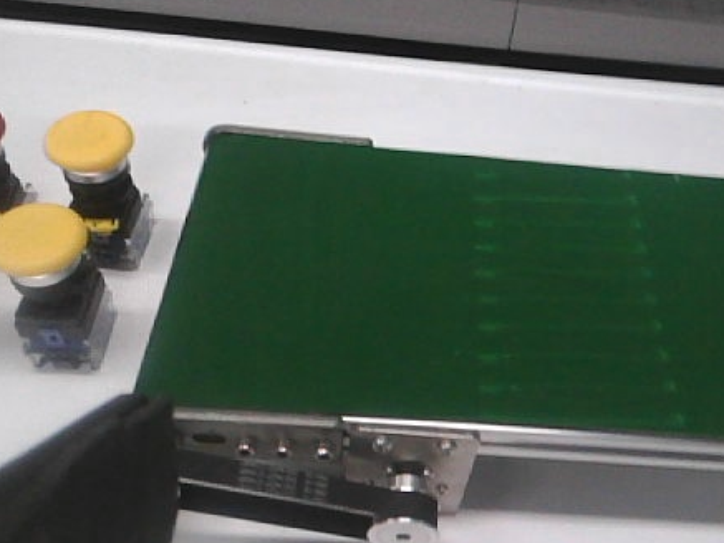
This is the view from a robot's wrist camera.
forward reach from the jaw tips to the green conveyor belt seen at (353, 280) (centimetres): 22.6
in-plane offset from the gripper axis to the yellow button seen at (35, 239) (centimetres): left 17.4, down 3.8
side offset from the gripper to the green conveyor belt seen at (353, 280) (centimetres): left 4.6
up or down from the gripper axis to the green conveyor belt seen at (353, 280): down
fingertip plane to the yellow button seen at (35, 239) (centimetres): 22.3
